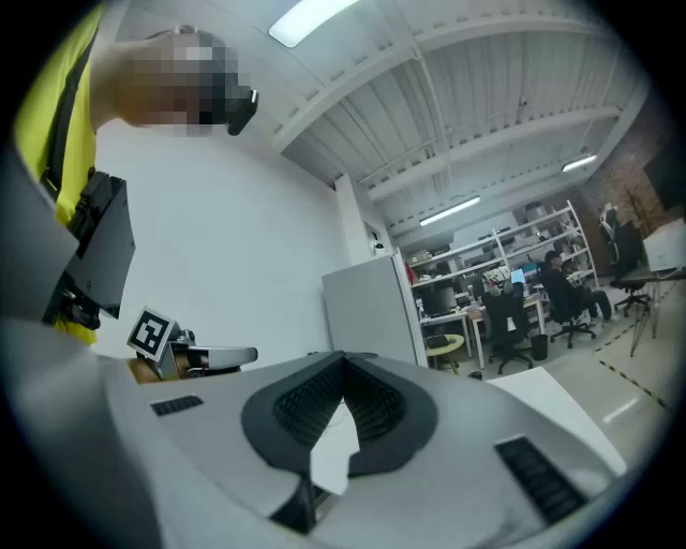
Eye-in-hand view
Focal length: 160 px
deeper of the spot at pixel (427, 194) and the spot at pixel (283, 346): spot at pixel (427, 194)
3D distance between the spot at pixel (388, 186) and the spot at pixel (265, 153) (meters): 1.68
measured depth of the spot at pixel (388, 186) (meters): 2.14
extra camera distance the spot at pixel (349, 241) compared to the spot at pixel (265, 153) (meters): 0.61
